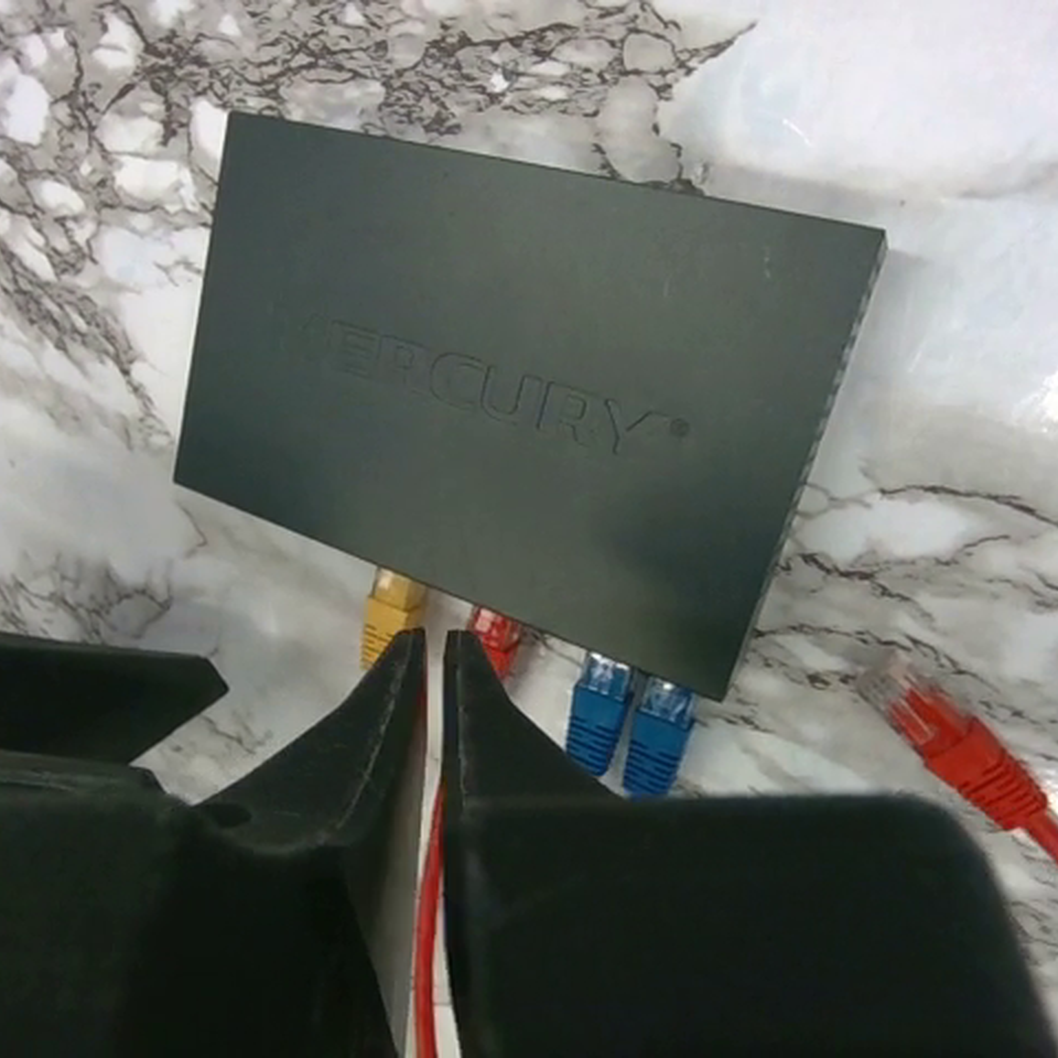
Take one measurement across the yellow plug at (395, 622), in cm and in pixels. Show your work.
Real span ≈ 1.5 cm
Edges: (363, 616), (417, 627)
Apparent span = √((417 − 363)² + (627 − 616)²) = 55 px
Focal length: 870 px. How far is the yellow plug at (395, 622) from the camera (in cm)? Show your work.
Distance = focal length × real span / apparent span = 870 × 1.5 / 55 = 23.7 cm
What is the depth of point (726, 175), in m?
0.191
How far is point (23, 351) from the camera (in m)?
0.298
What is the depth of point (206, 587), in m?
0.277
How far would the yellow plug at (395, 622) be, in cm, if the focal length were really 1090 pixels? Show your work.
Distance = focal length × real span / apparent span = 1090 × 1.5 / 55 = 29.7 cm
